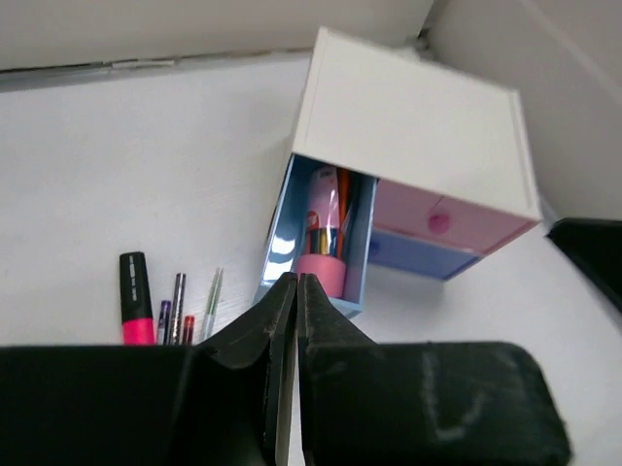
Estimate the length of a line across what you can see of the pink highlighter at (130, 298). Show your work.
Real span: about 2.6 cm
Edge pixels: (120, 300), (149, 297)
Apparent span = sqrt((149 - 120)^2 + (300 - 297)^2) = 29 px
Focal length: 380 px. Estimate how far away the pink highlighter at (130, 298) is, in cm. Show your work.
Distance = focal length * real span / apparent span = 380 * 2.6 / 29 = 34.1 cm
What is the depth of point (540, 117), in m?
0.593
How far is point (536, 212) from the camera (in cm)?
33.9
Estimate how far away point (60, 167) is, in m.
0.418
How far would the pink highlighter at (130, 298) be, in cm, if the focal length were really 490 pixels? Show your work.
Distance = focal length * real span / apparent span = 490 * 2.6 / 29 = 43.9 cm
